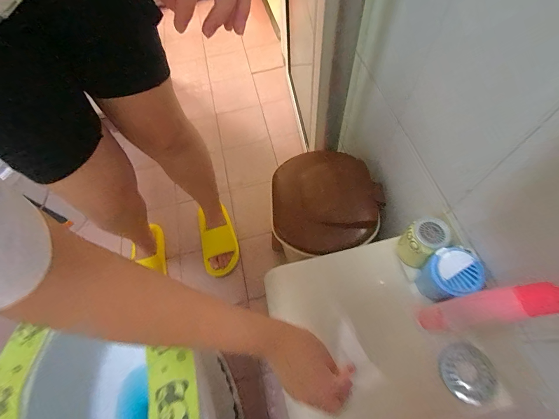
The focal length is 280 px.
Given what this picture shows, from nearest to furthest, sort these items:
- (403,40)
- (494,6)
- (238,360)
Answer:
(494,6) < (403,40) < (238,360)

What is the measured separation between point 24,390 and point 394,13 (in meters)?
0.889

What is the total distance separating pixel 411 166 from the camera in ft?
1.793

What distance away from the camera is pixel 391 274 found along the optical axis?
51.7cm

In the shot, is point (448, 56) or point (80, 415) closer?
point (448, 56)

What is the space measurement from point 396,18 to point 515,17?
22.4 cm

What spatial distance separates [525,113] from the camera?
0.326 m

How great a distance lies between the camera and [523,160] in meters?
0.339

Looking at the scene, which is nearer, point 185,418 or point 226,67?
point 185,418

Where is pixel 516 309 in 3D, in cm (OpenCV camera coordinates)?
(25.0, 10.5, 29.1)

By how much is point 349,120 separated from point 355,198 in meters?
0.252

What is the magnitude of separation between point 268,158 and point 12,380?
932 millimetres

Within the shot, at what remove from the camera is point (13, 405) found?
43.6cm

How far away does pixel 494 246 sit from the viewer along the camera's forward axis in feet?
1.278

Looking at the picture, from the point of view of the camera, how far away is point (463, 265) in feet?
1.366

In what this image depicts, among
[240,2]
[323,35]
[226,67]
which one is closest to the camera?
[240,2]

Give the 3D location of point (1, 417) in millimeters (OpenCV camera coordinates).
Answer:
(-431, 323, 426)

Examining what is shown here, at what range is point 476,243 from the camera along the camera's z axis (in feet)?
1.361

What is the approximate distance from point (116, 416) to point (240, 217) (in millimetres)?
630

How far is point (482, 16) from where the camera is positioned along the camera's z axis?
0.339 m

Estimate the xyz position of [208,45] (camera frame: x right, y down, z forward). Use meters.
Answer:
(-0.355, -0.818, 1.376)

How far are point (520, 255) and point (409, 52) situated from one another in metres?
0.364

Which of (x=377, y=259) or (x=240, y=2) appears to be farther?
(x=377, y=259)
